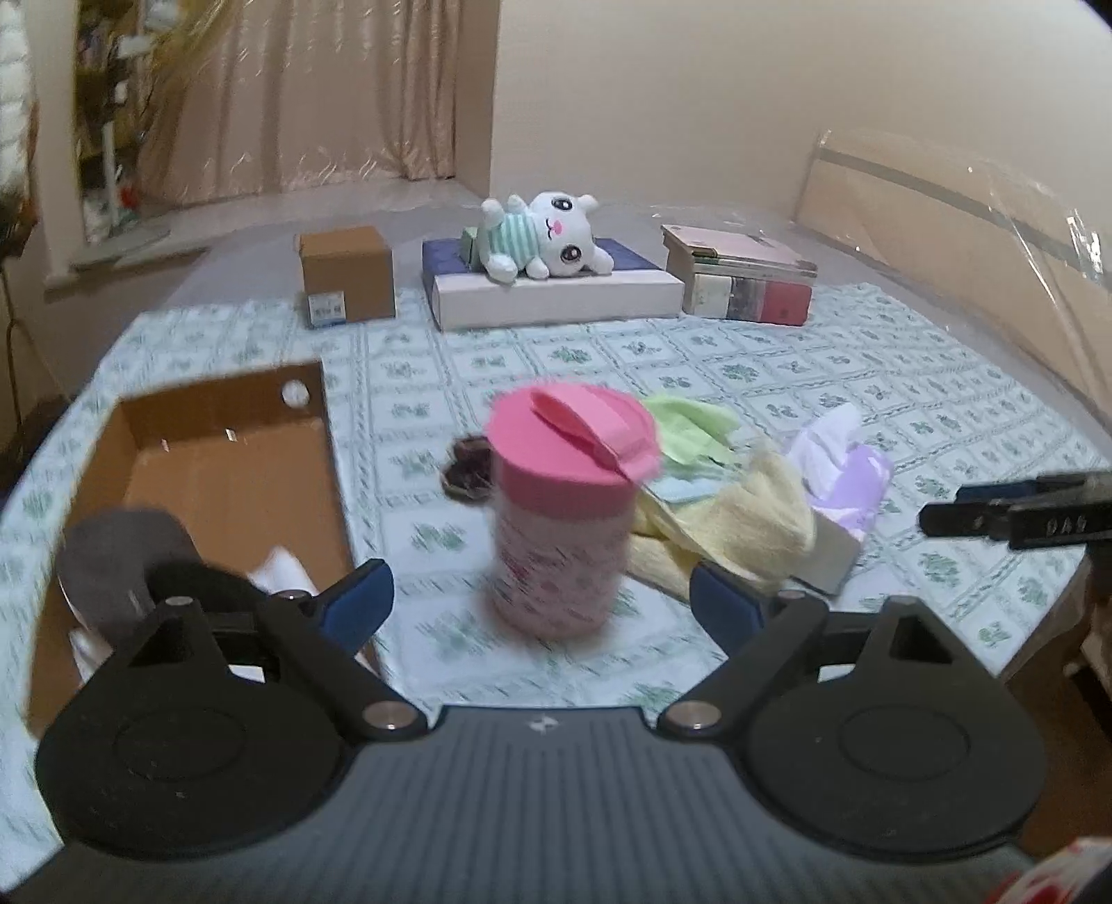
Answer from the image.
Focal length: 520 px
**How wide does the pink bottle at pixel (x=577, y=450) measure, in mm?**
73 mm

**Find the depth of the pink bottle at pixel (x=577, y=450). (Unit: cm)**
25.4 cm

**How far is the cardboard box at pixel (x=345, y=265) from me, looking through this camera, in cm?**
61.7 cm

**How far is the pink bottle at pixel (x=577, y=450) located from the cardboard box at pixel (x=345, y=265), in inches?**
20.1 in

